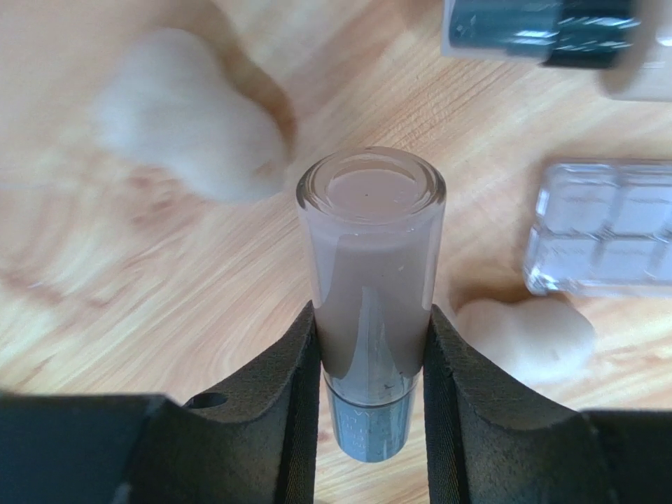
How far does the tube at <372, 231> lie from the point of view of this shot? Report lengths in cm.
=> About 9.3 cm from the camera.
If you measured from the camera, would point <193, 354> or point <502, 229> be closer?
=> Point <502, 229>, I think.
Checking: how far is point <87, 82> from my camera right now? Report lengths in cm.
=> Maybe 15.6 cm.
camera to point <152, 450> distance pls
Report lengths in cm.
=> The camera is 4.1 cm from point <152, 450>.
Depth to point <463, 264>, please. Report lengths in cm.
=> Point <463, 264> sits about 18.1 cm away.
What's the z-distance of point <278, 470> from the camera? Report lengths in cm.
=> It's about 7.4 cm away.
